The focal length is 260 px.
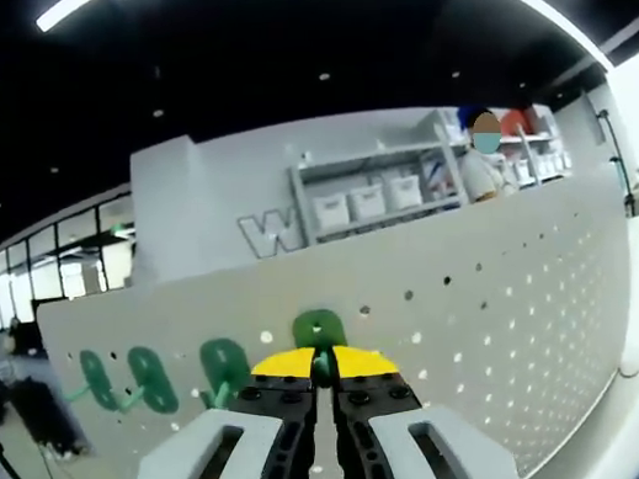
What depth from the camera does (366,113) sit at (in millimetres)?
2783

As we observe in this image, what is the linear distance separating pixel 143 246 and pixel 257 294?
2649mm

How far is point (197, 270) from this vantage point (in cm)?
222.3

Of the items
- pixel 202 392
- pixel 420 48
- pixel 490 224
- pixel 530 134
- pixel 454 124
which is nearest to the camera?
pixel 202 392

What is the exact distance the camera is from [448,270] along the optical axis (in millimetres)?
136

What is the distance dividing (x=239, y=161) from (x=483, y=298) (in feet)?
9.04

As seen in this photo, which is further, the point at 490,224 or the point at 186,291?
the point at 490,224

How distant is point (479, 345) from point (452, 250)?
0.223 feet

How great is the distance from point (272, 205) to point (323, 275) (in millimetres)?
2542

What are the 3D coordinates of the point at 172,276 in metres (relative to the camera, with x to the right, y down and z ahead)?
(-1.376, 0.364, 2.175)

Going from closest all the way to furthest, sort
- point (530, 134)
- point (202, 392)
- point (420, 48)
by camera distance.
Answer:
point (202, 392) → point (420, 48) → point (530, 134)

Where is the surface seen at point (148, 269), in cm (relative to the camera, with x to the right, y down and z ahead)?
(-161.3, 30.1, 208.3)

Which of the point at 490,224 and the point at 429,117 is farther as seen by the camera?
the point at 429,117

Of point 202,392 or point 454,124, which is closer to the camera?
point 202,392

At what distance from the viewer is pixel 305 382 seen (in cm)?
7.7

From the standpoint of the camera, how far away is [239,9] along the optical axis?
3.942 ft

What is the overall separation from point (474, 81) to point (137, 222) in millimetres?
4229

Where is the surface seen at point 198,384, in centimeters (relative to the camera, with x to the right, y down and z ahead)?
(-6.6, 8.1, 11.7)

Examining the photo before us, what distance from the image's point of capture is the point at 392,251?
0.435 ft

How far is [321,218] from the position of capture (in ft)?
6.59

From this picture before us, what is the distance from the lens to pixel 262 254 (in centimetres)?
254.4

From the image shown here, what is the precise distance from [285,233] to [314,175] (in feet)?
2.15

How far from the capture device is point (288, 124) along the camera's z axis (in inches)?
105.03
